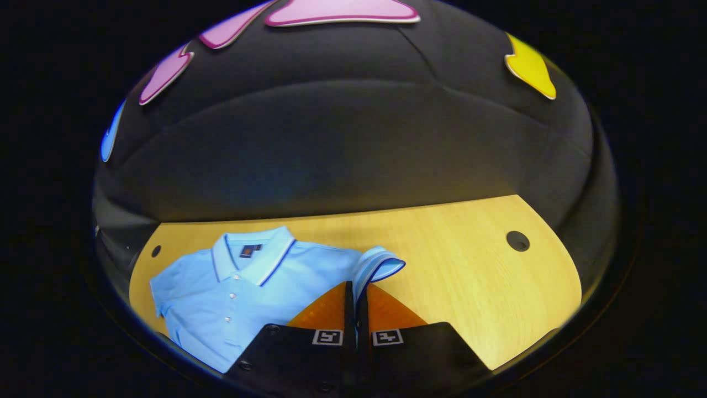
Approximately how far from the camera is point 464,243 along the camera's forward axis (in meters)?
0.234

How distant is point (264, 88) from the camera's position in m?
0.136

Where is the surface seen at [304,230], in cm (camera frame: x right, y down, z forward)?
(-8.7, 5.2, 29.6)

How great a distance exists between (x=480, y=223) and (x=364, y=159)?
0.246 m

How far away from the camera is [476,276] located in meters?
0.179

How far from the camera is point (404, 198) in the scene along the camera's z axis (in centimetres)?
30.0

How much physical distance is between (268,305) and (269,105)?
273 mm

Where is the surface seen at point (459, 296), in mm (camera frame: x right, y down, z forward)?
(131, 130, 161)

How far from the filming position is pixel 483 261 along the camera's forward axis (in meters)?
0.196

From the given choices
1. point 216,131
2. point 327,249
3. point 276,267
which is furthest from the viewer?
point 327,249

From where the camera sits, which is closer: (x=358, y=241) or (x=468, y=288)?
(x=468, y=288)

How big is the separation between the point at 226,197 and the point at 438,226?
0.378m

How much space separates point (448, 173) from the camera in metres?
0.258

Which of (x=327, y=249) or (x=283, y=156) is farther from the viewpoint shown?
(x=327, y=249)

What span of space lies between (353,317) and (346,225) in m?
0.218

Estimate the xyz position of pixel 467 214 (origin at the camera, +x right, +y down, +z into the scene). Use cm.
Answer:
(21.7, 2.3, 29.1)

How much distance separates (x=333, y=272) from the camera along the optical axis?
218mm

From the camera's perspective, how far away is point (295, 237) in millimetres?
283

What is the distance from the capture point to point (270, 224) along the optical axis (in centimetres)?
31.4

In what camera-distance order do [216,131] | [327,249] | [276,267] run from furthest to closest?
[327,249], [276,267], [216,131]

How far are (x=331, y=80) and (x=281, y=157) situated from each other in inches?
5.02

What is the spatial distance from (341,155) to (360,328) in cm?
21.0
